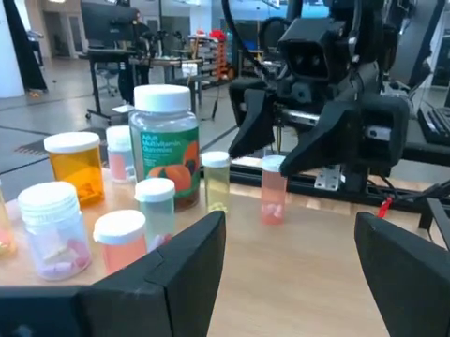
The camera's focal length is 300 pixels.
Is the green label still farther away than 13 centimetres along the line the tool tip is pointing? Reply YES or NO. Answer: YES
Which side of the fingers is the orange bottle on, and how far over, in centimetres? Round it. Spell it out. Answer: Left by nineteen centimetres
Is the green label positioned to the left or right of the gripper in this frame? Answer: Left
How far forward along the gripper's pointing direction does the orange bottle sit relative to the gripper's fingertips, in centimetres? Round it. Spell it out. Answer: Seventeen centimetres
